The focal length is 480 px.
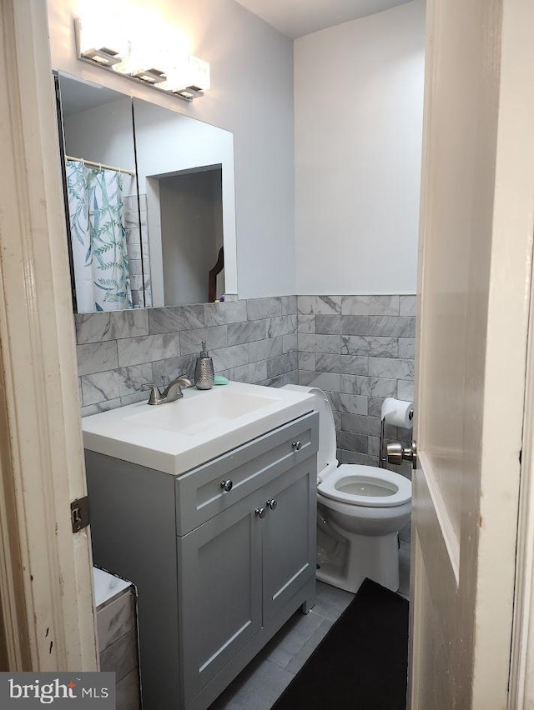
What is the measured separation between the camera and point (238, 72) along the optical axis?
86.2 inches

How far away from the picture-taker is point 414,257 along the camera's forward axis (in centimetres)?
235

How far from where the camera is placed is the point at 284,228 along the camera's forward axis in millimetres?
2596

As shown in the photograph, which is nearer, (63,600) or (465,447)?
(465,447)

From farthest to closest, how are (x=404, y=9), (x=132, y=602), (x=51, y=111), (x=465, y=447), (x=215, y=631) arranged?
1. (x=404, y=9)
2. (x=215, y=631)
3. (x=132, y=602)
4. (x=51, y=111)
5. (x=465, y=447)

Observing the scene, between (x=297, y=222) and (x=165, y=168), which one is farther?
(x=297, y=222)

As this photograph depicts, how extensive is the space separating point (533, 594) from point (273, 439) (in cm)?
133

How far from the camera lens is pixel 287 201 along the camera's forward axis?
103 inches

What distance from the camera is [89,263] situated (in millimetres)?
1636

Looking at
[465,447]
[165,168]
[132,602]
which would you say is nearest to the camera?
[465,447]

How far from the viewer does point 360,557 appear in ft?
7.46

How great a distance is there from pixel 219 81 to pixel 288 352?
1.35m

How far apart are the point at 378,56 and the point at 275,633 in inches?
104

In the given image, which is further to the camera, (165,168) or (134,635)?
(165,168)

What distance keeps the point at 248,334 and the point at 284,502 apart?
877mm

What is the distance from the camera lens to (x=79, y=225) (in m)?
1.59

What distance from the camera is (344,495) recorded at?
85.0 inches

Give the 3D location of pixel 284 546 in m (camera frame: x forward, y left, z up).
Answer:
(1.88, -0.07, -0.75)

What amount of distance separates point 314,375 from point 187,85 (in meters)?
1.56

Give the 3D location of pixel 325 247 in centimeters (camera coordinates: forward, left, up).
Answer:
(261, -32, 58)

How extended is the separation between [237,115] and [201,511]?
1744mm

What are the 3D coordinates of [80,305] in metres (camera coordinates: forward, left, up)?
(1.61, 0.62, 0.16)

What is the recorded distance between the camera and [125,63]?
1.67 m
